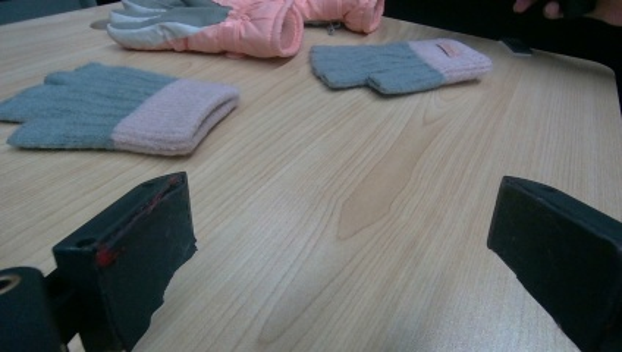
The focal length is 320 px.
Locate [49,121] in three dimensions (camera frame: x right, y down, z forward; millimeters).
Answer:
(-174, -37, 209)

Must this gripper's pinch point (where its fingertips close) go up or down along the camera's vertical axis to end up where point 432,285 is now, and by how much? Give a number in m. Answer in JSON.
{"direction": "down", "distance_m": 0.040}

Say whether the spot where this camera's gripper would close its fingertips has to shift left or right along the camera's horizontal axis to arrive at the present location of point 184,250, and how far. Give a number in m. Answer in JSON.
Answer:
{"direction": "left", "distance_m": 0.044}

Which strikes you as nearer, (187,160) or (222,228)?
(222,228)

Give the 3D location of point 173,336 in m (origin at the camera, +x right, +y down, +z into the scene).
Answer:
(-0.052, 0.060, 0.119)

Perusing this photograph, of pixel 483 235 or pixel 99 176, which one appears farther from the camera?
pixel 99 176

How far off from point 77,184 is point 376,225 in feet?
0.55

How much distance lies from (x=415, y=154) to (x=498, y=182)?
0.05 meters

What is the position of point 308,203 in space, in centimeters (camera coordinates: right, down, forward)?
(-0.1, 1.4, 17.3)

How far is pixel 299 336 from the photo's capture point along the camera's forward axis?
120mm

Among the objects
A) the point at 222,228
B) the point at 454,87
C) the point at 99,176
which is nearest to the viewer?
the point at 222,228

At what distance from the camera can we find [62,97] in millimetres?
229

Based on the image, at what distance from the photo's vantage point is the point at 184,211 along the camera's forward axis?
86mm

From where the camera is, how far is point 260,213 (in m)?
0.17

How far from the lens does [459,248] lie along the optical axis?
0.505 ft

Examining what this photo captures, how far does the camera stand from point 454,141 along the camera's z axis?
0.22m

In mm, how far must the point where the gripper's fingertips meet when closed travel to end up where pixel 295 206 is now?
61

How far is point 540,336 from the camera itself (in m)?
0.12

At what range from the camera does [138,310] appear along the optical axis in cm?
6.8

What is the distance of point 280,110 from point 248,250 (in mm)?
128

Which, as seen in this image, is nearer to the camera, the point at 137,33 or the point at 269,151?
the point at 269,151

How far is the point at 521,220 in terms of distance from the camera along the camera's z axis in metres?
0.08

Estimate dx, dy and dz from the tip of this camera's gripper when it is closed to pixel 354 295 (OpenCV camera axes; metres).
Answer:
(0.009, 0.043, 0.020)

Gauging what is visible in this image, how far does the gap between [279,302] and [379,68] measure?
0.751 feet

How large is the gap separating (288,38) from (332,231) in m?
0.23

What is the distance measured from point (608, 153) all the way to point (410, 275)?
0.19m

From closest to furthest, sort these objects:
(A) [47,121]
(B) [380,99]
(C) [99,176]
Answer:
1. (C) [99,176]
2. (A) [47,121]
3. (B) [380,99]
